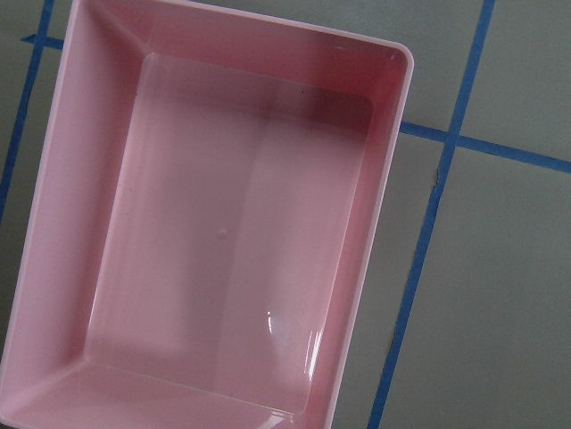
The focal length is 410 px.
[request] What is the distance between the camera and the point at (437, 111) (m)? Digits only.
[reply] 0.379
[request] Is the point at (462, 288) at less than 0.82 m from the camera? Return a boolean.
[reply] True
[request] What's the depth to the point at (558, 59) (m)? Digits only.
[reply] 0.371
[request] Find the depth of the point at (525, 69). (Unit: m) Digits only.
[reply] 0.373
[request] I'd like the distance from the camera to the point at (55, 150). (Unit: m) Digits only.
[reply] 0.307
[request] Depth of the point at (527, 258) from the viewer (m)? Digits only.
[reply] 0.377
[request] Guess how far the point at (292, 73) is from the lens. (Unit: m) Digits only.
[reply] 0.368
[request] How far off is the point at (525, 69) from the point at (527, 258) (m)? Digits only.
[reply] 0.172
